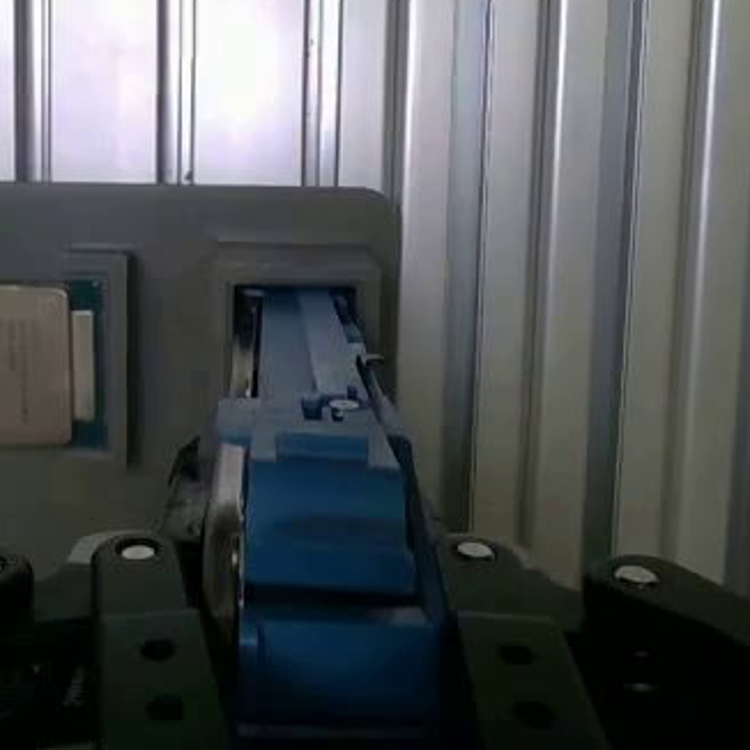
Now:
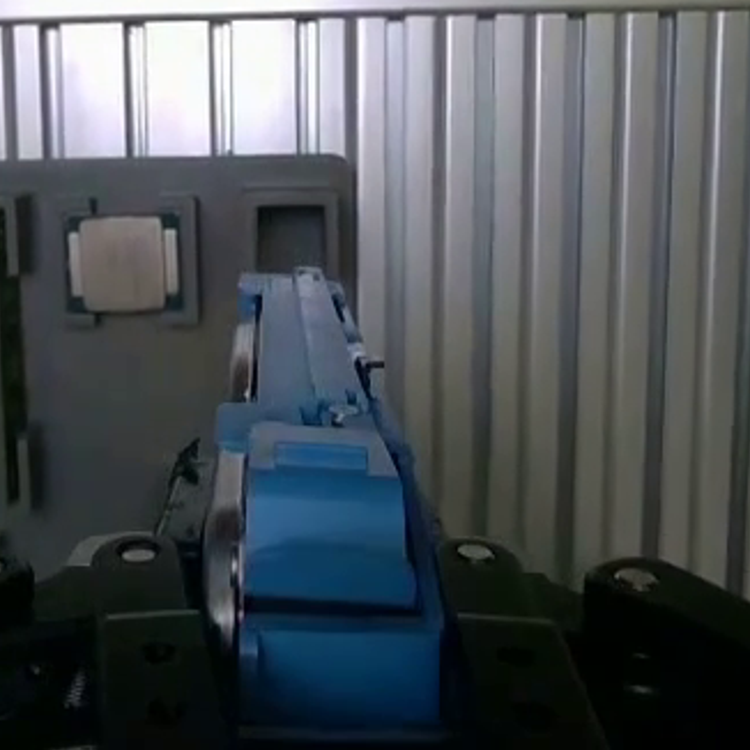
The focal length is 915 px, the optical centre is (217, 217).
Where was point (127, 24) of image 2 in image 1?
out of view
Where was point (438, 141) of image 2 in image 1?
[535, 169]
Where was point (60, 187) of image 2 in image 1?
out of view
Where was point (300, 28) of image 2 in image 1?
out of view
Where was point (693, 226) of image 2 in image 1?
out of view
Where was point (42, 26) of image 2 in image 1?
out of view
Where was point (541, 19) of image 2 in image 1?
out of view
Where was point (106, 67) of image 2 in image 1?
out of view
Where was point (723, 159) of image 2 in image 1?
out of view
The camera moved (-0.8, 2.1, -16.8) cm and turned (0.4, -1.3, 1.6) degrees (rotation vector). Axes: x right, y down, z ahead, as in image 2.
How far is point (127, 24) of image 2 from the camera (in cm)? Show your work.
Same point in image 1: out of view, so can't triangulate
Depth ≈ 42.2 cm
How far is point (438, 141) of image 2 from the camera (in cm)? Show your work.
Same point in image 1: (535, 169)
Lens distortion: small
With the camera's turn undone = (535, 169) rotated by (-0.4, 1.3, -1.6) degrees = (557, 166)
Disparity in x = 557 - 438 = 119 px
Pixels from centre = 557 - 217 = 340 px
Depth = (focal length × move right - pixels from centre × move ahead) / disparity = (915 × (-0.8) - 340 × (-16.8)) / 119 = (-732 - (-5712)) / 119 = 4980 / 119 = 41.8 cm
